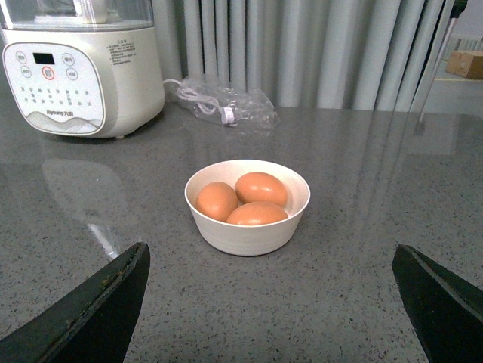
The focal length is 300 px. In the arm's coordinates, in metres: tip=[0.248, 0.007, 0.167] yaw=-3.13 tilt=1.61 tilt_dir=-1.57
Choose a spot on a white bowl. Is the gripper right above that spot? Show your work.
White bowl: pixel (249, 234)
Going straight down, the gripper lands: below the picture
Offset right in the picture ≈ -0.004 m
Offset up in the picture ≈ 0.119 m
Picture right, in the arm's axes = (cos(yaw), sin(yaw)) = (cos(-3.13), sin(-3.13)) = (-1.000, -0.012)
Picture up, in the arm's axes = (-sin(yaw), cos(yaw)) = (0.012, -1.000)
Move = offset right · picture right + offset up · picture up = -0.004 · (-1.000, -0.012) + 0.119 · (0.012, -1.000) = (0.005, -0.119) m
Target = tip + move = (0.248, 0.007) + (0.005, -0.119) = (0.253, -0.112) m
Distance to move = √(0.005² + (-0.119)²) = 0.119 m
Lined up (within 0.02 m)? 0.119 ≥ 0.02, so no
